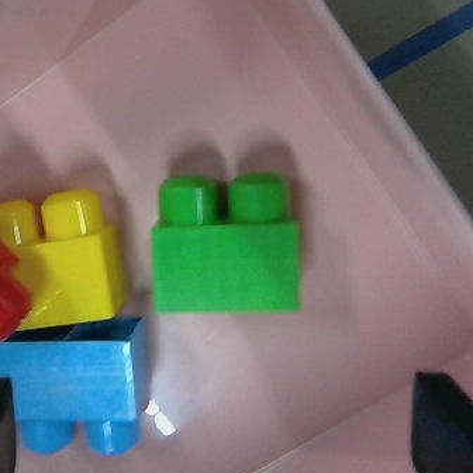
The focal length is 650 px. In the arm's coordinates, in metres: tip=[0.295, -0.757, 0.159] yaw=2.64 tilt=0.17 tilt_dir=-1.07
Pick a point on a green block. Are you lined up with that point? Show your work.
Green block: at (218, 261)
Going straight down, the gripper lands at: (230, 285)
Offset right in the image ≈ -0.004 m
Offset up in the image ≈ 0.010 m
Image right, in the arm's axes = (cos(yaw), sin(yaw)) = (cos(2.64), sin(2.64)) = (-0.877, 0.481)
Image up, in the arm's axes = (-sin(yaw), cos(yaw)) = (-0.481, -0.877)
Move = offset right · image right + offset up · image up = -0.004 · (-0.877, 0.481) + 0.010 · (-0.481, -0.877) = (-0.001, -0.011) m
New position = tip + move = (0.295, -0.757) + (-0.001, -0.011) = (0.294, -0.768) m
Length of the move = √((-0.001)² + (-0.011)²) = 0.011 m
Lined up (within 0.02 m)? 0.011 < 0.02, so yes
